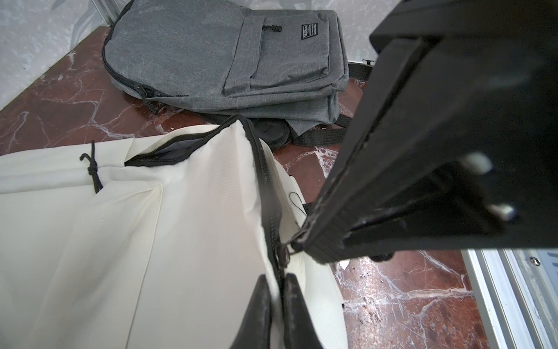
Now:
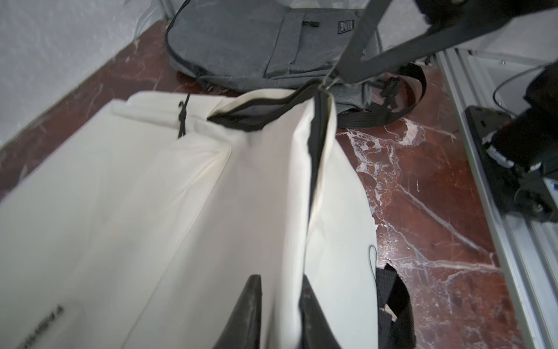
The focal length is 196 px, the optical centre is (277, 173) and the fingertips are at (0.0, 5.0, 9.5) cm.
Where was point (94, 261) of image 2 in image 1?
out of view
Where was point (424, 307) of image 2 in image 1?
[400, 348]
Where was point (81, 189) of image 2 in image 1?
out of view
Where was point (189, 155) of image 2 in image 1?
[118, 204]
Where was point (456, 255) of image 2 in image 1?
[429, 282]
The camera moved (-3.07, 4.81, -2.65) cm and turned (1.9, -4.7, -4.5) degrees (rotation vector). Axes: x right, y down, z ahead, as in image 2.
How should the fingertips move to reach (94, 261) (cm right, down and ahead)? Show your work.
In image 1: out of view, so can't triangulate
Estimated depth ≈ 18.0 cm
Right of the camera ≈ -16.9 cm
Down from the camera ≈ 7.6 cm
Offset = (right, down, depth) − fingertips = (-16.9, 7.6, 18.0) − (0.0, 5.0, 9.5) = (-16.9, 2.6, 8.5) cm
Between the fingers? no
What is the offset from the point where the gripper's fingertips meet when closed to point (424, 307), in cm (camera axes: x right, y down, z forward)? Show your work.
In image 1: (400, 348)
Lens distortion: small
Corrected for the turn = (400, 348) rotated by (-1.9, 4.7, 4.5) degrees = (412, 381)
Parallax in y = 381 − 307 = 74 px
Pixels from centre = 381 − 173 = 208 px
Depth = (focal length × move down − pixels from centre × move ahead) ÷ parallax = (196 × 4.81 − 208 × (-2.65)) ÷ 74 = (942.76 − (-551.2)) ÷ 74 = 1493.96 ÷ 74 = 20.2 cm
Right of the camera ≈ 15.2 cm
Down from the camera ≈ 13.0 cm
Offset = (right, down, depth) − fingertips = (15.2, 13.0, 20.2) − (0.0, 5.0, 9.5) = (15.2, 8.0, 10.7) cm
Between the fingers? no
